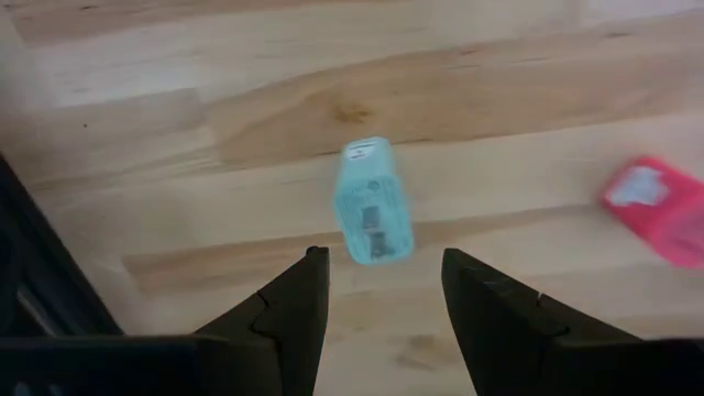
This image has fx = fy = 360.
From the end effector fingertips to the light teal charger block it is 4.2 centimetres.
